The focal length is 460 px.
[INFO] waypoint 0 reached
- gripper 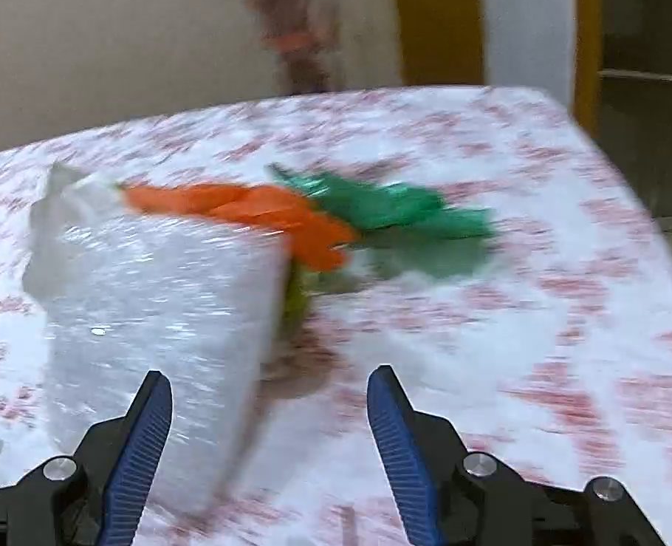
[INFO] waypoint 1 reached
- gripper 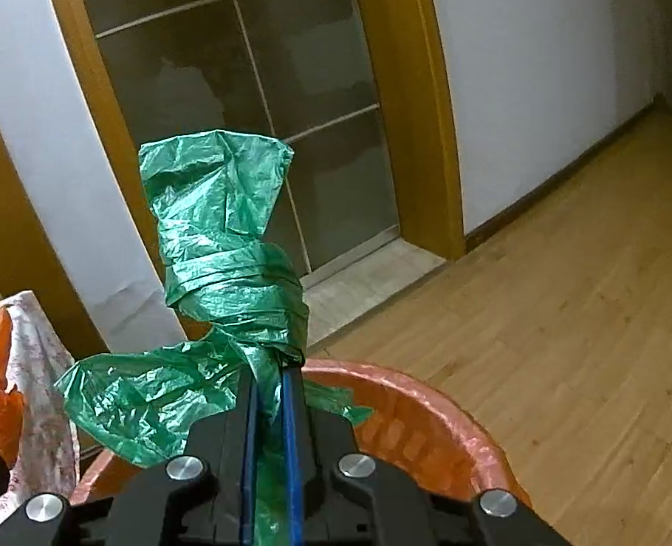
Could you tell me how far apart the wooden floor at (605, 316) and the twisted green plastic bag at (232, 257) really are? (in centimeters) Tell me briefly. It's about 149.5cm.
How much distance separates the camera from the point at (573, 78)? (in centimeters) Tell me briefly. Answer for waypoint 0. Looks like 78.2cm.
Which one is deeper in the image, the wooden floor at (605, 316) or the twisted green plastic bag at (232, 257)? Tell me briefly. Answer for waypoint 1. The wooden floor, by depth.
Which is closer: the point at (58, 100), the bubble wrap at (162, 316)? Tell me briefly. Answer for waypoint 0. Should be the bubble wrap at (162, 316).
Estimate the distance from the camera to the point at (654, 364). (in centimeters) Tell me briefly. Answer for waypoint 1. It's 109.0cm away.
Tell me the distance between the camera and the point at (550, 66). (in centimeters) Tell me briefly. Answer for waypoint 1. Looks like 170.7cm.
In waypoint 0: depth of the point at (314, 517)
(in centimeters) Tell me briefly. Somewhere near 15.3cm.
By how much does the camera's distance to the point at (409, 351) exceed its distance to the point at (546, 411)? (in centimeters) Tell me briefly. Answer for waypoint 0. I'd say 3.4cm.
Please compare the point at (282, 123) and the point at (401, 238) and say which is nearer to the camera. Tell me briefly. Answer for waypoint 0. the point at (401, 238)
